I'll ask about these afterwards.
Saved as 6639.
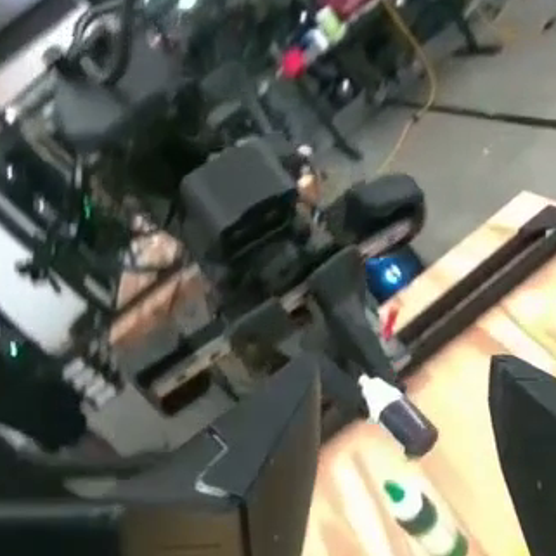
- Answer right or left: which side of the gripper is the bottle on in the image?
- Right
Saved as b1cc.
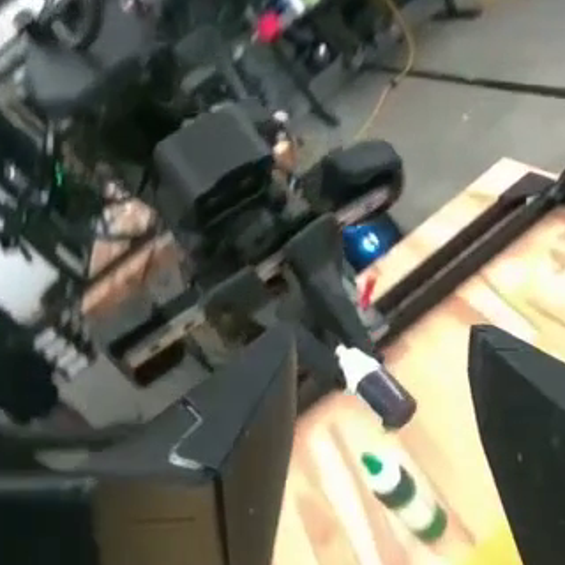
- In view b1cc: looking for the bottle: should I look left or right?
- Right
